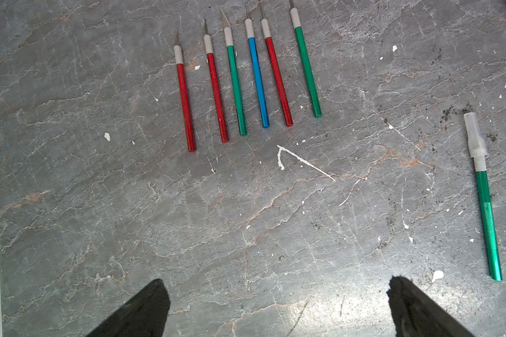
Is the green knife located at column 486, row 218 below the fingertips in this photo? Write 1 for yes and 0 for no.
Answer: 0
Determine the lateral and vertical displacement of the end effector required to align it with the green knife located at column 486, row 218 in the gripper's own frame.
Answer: right 193 millimeters, down 50 millimeters
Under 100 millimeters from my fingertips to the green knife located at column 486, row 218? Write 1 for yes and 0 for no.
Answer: 0
